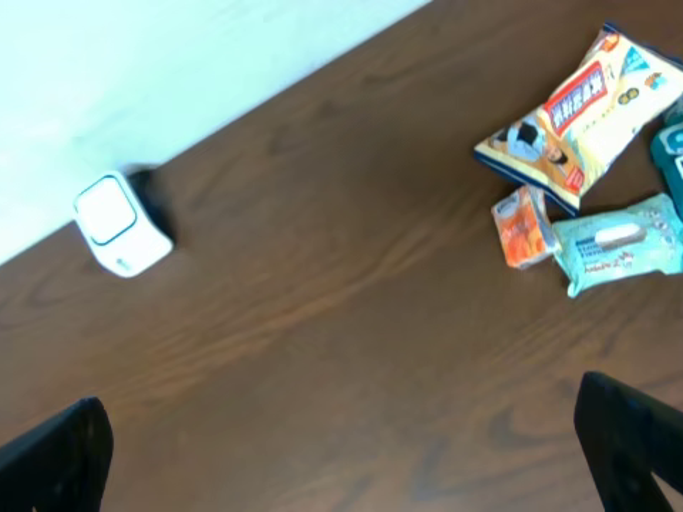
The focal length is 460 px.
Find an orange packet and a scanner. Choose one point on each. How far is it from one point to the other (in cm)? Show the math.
Orange packet: pixel (520, 229), depth ≈ 48.6 cm
Scanner: pixel (121, 225), depth ≈ 60.5 cm
Offset in the image plane ≈ 47.4 cm
Depth offset = 60.5 - 48.6 = 11.9 cm
Total distance = √(offset in the image plane² + depth offset²) = √(47.4² + 11.9²) = 48.9 cm
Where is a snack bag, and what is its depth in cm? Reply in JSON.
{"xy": [584, 111], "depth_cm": 50.1}
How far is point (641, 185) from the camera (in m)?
0.49
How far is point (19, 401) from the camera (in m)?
0.64
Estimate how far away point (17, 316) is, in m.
0.69
